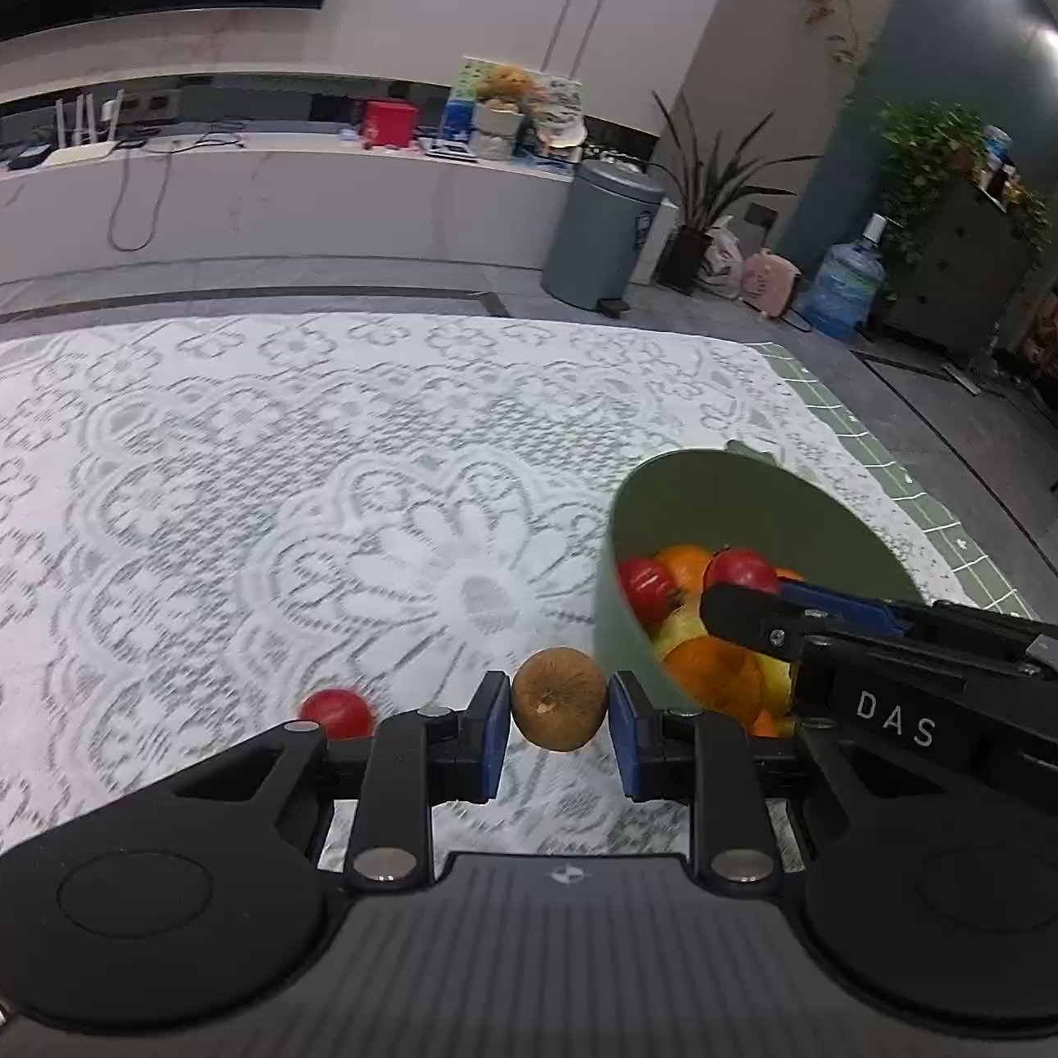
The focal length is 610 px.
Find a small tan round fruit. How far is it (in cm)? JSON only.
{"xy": [560, 702], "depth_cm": 14.6}
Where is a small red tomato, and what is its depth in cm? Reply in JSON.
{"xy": [343, 713], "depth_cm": 22.7}
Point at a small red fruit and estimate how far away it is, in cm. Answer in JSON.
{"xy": [737, 566], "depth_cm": 20.6}
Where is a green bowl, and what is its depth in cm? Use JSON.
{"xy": [732, 496], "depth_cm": 34.9}
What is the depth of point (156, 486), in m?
0.295
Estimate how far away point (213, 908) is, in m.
0.047
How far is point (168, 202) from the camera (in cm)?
111.6
